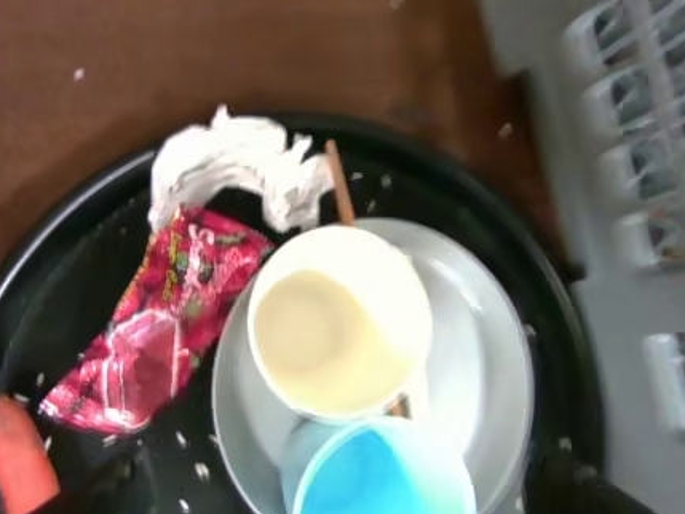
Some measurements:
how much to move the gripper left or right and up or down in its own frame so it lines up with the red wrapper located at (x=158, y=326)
left: 3.6 in, then down: 2.4 in

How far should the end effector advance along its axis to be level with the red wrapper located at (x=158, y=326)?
6.1 in

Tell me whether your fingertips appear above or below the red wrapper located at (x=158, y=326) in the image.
below

